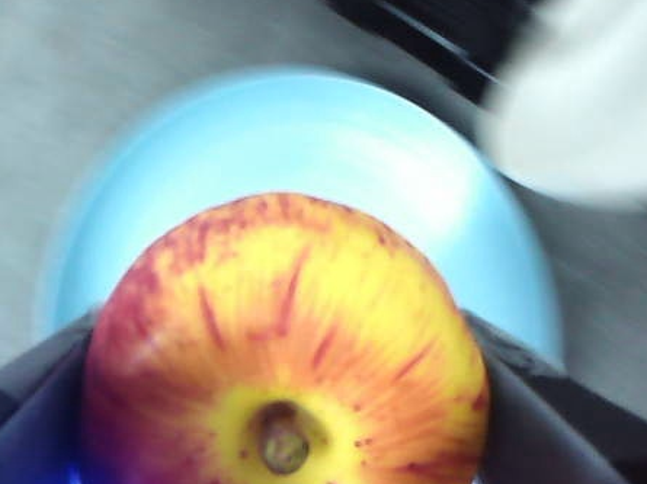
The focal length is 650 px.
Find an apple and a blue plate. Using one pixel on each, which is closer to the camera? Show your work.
Apple: at (282, 349), depth ≈ 9.0 cm
Blue plate: at (320, 134), depth ≈ 27.8 cm
Depths: 9.0 < 27.8
Answer: apple
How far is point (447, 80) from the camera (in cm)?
28.0
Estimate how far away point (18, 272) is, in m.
0.31
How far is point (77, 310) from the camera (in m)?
0.28
